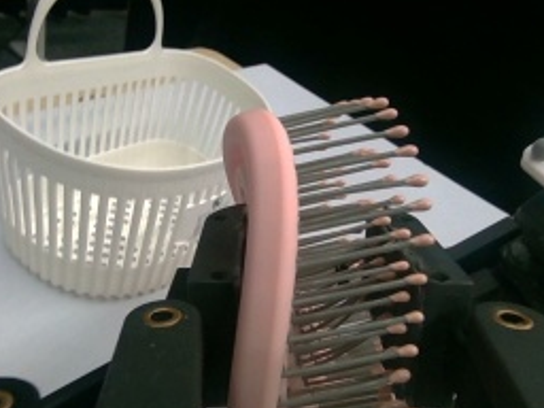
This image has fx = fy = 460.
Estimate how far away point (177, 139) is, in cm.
35.8
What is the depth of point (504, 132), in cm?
120.9
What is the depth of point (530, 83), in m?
1.136
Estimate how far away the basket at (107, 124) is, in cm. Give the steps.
Actual span ≈ 16.3 cm
Edge pixels: (28, 267), (165, 49)
Span in the image = √((165 − 28)² + (267 − 49)²) = 257 px
Depth = focal length × actual span ÷ span in the image = 460 × 16.3 ÷ 257 = 29.2 cm
